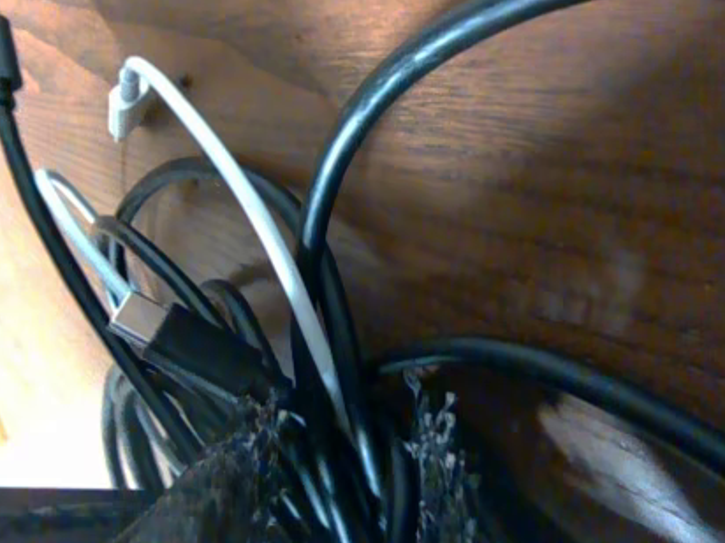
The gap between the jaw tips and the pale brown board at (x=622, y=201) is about 6.0 centimetres.
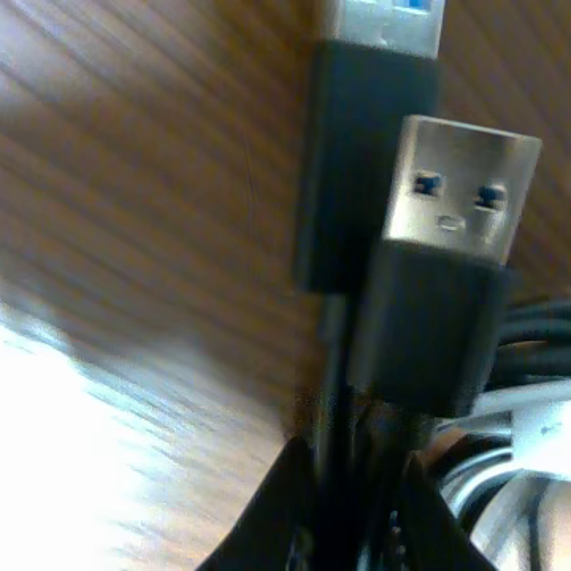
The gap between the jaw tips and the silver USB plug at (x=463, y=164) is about 6.3 centimetres.
